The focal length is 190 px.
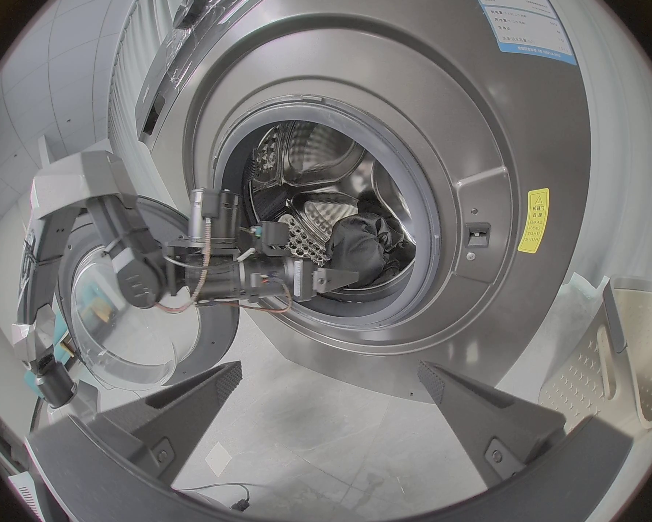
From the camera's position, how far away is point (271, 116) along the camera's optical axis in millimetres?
151

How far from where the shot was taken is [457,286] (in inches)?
6.85

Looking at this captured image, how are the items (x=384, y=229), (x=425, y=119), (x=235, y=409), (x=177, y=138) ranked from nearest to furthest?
1. (x=425, y=119)
2. (x=177, y=138)
3. (x=384, y=229)
4. (x=235, y=409)

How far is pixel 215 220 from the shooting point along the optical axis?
0.567 feet

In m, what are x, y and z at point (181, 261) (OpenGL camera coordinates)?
(-0.150, 0.001, -0.168)

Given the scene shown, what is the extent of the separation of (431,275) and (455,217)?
63 millimetres

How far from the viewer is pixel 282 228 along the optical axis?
9.17 inches

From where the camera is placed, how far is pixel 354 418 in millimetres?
405

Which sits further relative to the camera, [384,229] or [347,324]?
[384,229]

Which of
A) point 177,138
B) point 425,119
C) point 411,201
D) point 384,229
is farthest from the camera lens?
point 384,229

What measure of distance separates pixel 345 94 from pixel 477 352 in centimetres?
32.9

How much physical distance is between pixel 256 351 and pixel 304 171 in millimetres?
701

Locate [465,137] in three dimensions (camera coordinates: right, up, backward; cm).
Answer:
(9.8, 8.8, -10.1)

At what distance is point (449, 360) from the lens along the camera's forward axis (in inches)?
9.25

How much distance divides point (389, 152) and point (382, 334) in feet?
0.837

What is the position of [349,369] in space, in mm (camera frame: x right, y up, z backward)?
(58, -264, -417)

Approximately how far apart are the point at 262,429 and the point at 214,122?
725 millimetres

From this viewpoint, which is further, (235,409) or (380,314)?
(235,409)

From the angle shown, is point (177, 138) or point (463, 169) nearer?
point (463, 169)

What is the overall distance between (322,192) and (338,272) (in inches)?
13.20

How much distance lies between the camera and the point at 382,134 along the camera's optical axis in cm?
12.7

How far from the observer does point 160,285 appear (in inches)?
5.94

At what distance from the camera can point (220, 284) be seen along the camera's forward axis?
0.605ft
